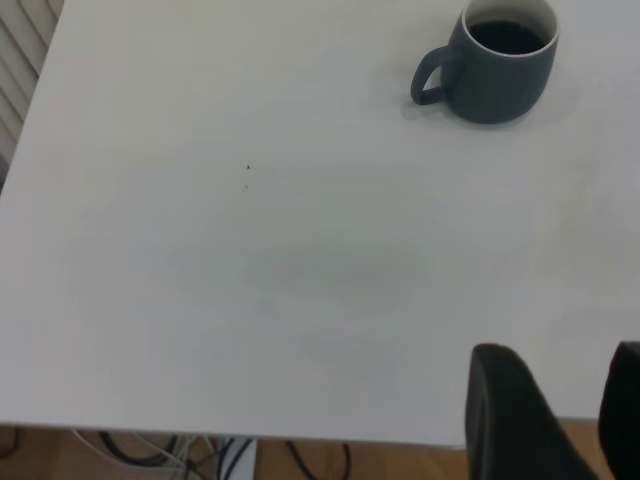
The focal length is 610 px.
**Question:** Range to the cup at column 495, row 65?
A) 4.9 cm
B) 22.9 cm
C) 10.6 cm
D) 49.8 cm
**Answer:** D) 49.8 cm

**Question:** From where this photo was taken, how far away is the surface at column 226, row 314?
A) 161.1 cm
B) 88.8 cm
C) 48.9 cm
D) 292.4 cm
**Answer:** C) 48.9 cm

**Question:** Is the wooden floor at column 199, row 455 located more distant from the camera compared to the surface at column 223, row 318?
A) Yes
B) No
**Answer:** A) Yes

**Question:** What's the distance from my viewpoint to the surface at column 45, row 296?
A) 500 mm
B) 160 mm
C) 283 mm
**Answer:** A) 500 mm

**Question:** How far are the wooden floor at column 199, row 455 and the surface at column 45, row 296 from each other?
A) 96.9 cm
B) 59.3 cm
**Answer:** A) 96.9 cm

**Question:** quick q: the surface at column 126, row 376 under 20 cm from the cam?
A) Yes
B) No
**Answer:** B) No

